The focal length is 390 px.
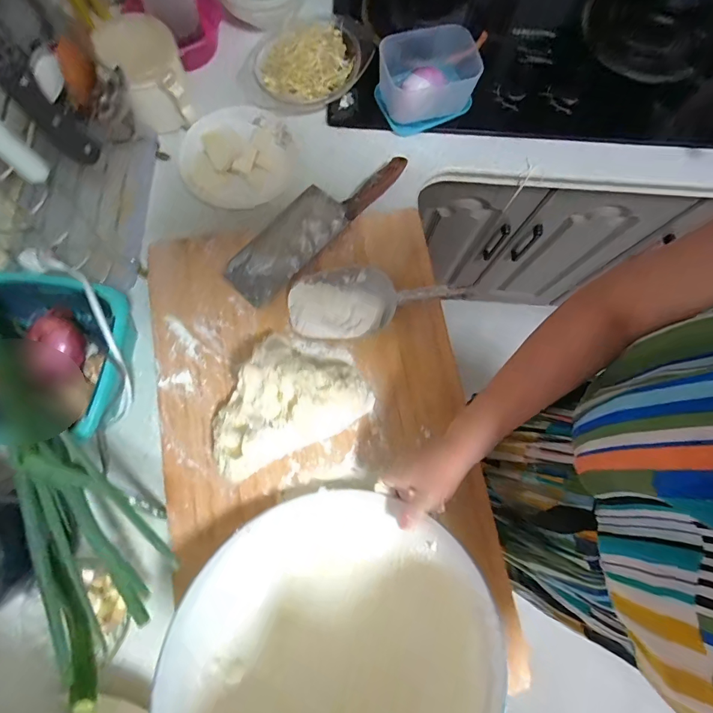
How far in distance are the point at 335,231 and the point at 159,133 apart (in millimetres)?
327

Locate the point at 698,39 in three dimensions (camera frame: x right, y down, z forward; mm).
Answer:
(538, -497, 619)

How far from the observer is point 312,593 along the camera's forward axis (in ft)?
1.517

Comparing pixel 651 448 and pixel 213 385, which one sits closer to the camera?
pixel 651 448

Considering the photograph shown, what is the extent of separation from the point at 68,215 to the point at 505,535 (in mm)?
755

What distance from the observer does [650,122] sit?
0.854 meters

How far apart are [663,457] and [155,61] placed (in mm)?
734

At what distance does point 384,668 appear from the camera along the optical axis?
1.439ft

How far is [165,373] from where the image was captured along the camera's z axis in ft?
1.754

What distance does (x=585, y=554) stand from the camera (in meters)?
0.393

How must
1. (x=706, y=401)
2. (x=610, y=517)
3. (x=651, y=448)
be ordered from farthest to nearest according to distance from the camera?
1. (x=610, y=517)
2. (x=651, y=448)
3. (x=706, y=401)

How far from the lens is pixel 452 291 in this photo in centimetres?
51.5

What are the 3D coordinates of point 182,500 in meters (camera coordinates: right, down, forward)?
(-0.225, 0.187, 0.510)

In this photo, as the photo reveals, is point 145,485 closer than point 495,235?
Yes

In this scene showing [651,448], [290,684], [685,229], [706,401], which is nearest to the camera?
[706,401]

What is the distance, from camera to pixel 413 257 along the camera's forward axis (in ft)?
1.898

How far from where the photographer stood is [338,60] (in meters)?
0.640

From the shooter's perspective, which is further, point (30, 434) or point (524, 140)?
point (524, 140)

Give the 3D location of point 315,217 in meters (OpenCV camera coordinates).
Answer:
(-0.061, -0.208, 0.591)

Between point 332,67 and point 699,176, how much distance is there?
0.649m

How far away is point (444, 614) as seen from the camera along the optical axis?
47.5cm

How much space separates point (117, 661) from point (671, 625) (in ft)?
1.878

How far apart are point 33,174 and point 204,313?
0.237 metres
